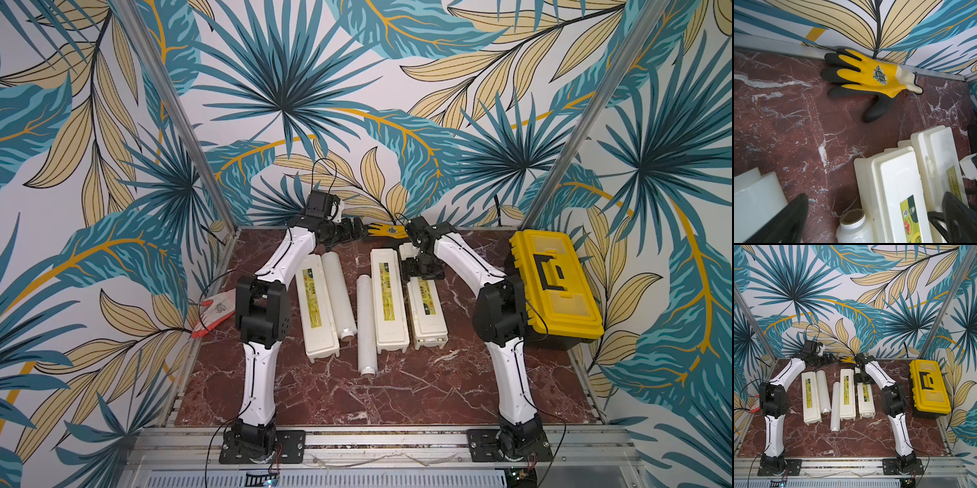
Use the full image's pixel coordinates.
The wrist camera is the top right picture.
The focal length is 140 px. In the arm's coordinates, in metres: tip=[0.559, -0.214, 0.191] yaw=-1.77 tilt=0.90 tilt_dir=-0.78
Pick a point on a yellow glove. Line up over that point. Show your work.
Yellow glove: at (869, 73)
Going straight down, the gripper lands at: (818, 174)
Offset right in the image ~ 0.079 m
Offset up in the image ~ 0.189 m
Image right, in the arm's axes = (cos(yaw), sin(yaw)) = (cos(-1.77), sin(-1.77)) = (-0.198, -0.980)
Image up, in the arm's axes = (-sin(yaw), cos(yaw)) = (0.980, -0.198)
Move = offset right * image right + offset up * image up = 0.079 * (-0.198, -0.980) + 0.189 * (0.980, -0.198) = (0.170, -0.115) m
New position = tip + move = (0.559, -0.214) + (0.170, -0.115) = (0.729, -0.329) m
Distance to move = sqrt(0.170**2 + (-0.115)**2) = 0.205 m
Already lined up (within 0.02 m)? 0.205 >= 0.02, so no
